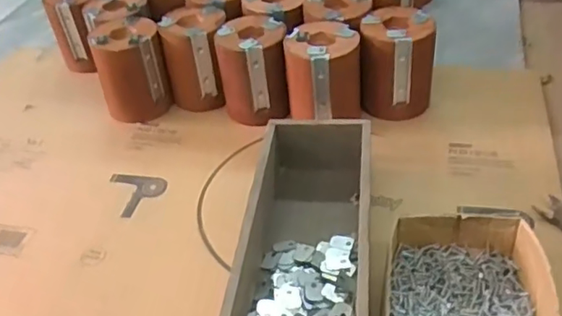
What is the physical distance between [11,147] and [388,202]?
43.1 cm

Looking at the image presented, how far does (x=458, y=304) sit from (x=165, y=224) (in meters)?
0.272

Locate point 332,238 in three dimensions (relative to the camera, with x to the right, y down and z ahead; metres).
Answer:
(0.045, 0.071, 0.502)

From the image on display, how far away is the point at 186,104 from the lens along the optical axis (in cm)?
68.5

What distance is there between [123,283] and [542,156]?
1.370 feet

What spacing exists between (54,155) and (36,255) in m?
0.156

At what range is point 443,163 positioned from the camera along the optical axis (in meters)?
0.577

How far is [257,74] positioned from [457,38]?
0.318 m

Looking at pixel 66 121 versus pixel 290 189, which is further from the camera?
pixel 66 121

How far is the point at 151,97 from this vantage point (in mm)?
678

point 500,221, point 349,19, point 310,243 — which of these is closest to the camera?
point 500,221

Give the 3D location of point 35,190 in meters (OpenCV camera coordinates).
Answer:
(-0.258, 0.034, 0.604)

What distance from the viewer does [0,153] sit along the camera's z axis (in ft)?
2.127

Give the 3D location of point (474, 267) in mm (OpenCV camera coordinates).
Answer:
(157, 89, 467)

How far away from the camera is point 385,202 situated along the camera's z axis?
546 mm

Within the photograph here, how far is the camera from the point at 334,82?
59.7 centimetres

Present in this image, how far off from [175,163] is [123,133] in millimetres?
90

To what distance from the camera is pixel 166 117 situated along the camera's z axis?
27.21 inches

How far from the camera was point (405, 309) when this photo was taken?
0.427 metres

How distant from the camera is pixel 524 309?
42.0 cm

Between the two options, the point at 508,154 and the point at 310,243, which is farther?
the point at 508,154

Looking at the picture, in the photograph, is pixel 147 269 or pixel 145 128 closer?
pixel 147 269

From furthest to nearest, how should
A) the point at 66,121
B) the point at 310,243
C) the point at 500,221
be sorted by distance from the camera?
the point at 66,121 > the point at 310,243 > the point at 500,221
